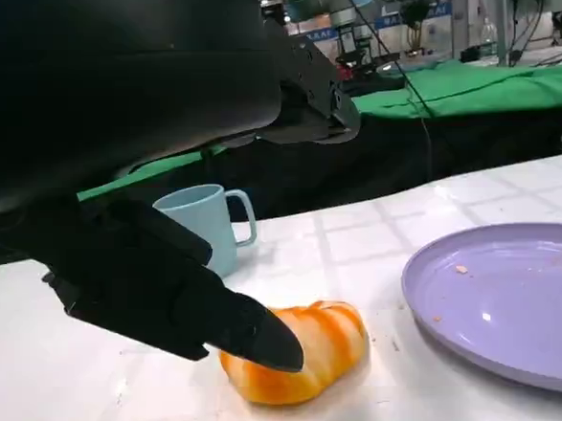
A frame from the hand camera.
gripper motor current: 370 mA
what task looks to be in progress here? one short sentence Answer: The gripper seems to be picking up or setting down a piece of bread on the table.
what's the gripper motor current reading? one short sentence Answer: The gripper motor current reads 370 mA.
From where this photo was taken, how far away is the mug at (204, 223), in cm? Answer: 40.4
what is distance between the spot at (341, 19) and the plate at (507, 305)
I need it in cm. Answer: 98.7
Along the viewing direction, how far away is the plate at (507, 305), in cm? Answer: 28.6
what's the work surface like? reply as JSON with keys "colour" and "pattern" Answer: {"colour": "white", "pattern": "faint grid lines"}
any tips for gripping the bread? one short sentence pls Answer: Use a light grip so the bread doesn't get squashed or torn.
